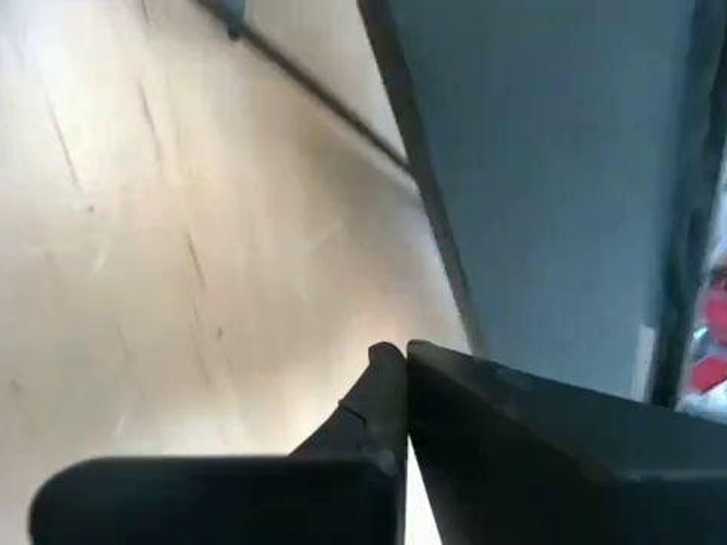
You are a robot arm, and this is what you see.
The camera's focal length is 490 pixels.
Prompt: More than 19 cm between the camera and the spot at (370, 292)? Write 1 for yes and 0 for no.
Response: 0

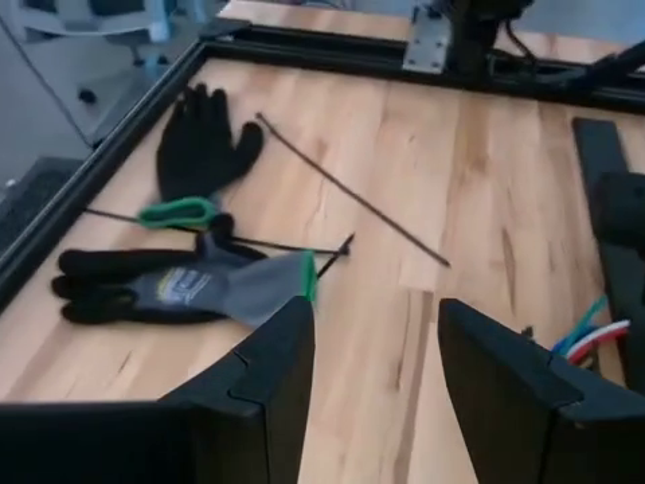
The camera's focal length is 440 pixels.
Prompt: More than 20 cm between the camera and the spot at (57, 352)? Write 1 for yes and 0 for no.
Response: 1

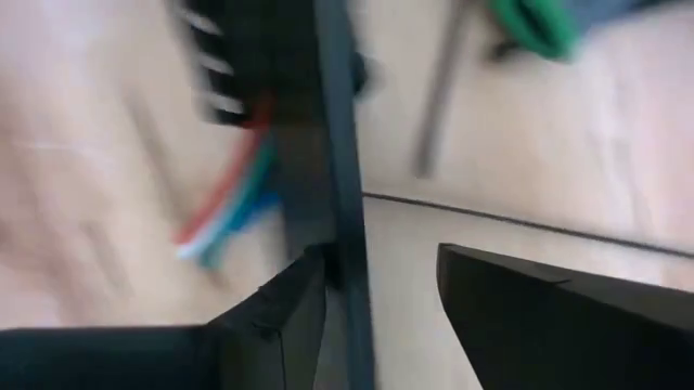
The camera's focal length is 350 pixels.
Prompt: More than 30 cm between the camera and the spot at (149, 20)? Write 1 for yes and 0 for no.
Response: 0

